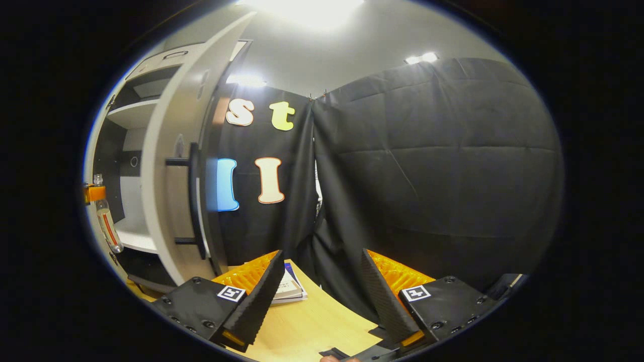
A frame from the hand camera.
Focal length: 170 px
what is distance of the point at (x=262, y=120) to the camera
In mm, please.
928 millimeters.
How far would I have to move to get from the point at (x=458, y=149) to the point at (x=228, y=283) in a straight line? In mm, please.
709 millimeters.
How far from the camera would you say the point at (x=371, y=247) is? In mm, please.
730 millimeters.
